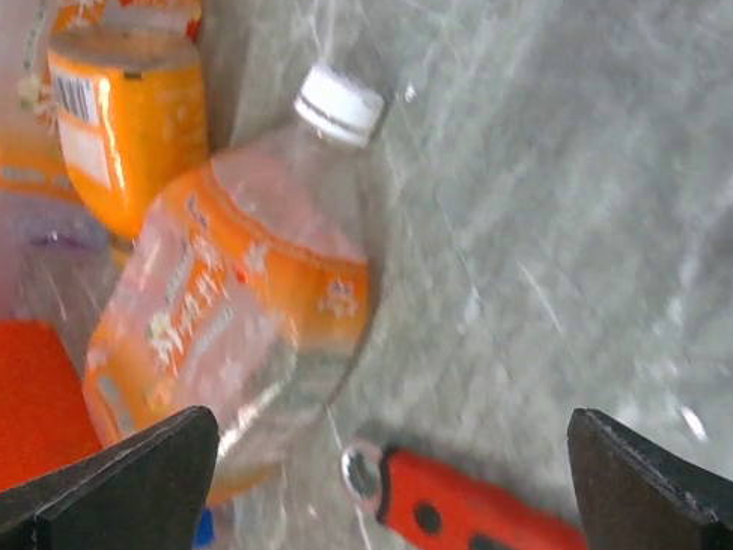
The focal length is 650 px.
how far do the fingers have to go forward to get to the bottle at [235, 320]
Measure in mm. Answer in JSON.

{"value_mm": 90}

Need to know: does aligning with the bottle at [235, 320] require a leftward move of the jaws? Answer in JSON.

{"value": true}

